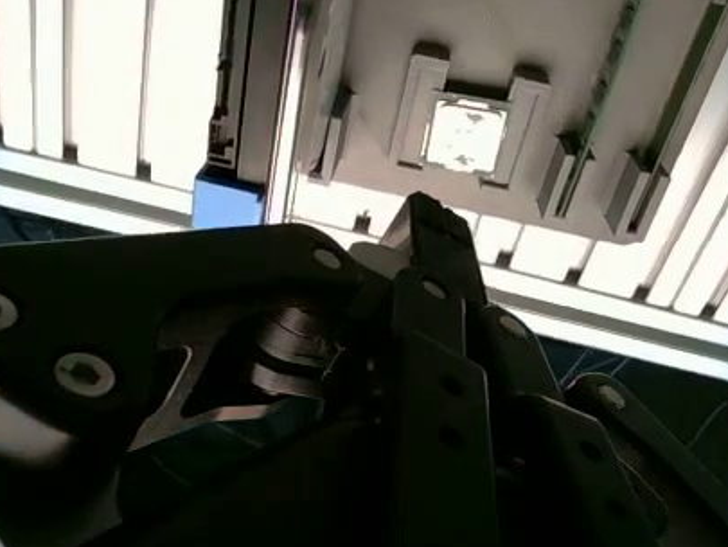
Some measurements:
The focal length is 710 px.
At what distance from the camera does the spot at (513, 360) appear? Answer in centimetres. 11.5 centimetres
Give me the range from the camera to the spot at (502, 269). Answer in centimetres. 39.2 centimetres
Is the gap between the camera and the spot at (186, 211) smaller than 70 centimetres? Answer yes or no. Yes
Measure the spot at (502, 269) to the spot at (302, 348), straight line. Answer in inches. 11.6 inches
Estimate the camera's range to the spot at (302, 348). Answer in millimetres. 111 millimetres
